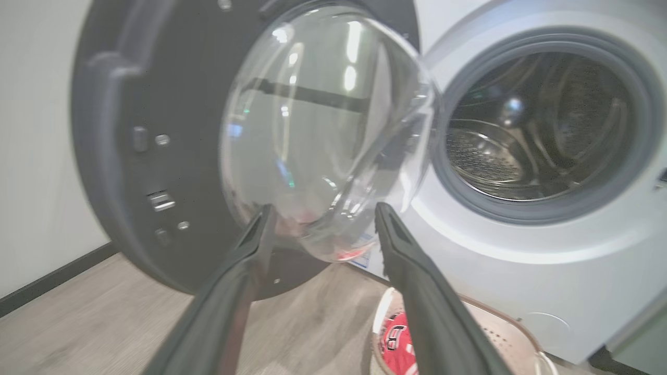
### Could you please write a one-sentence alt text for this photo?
A gripper's two dark fingers reach forward in front of a white front-loading machine with a metal drum, with a basket on the floor below.

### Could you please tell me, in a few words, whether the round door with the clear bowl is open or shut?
It is open.

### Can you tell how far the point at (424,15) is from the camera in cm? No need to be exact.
41

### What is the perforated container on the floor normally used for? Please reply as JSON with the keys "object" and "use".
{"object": "perforated basket", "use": "holding and carrying items such as laundry"}

